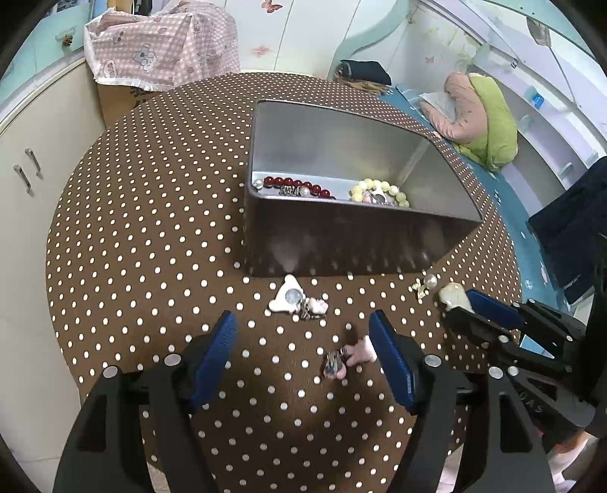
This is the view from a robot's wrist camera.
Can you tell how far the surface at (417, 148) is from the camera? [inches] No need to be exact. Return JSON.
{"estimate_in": 7}

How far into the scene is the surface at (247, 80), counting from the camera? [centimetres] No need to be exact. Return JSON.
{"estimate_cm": 31}

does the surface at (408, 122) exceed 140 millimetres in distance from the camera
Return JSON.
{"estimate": true}

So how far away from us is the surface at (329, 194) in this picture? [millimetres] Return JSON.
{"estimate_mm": 184}

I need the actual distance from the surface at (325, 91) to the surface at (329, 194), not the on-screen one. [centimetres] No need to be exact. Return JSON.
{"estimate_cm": 28}

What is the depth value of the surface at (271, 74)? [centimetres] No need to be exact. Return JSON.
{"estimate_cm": 34}

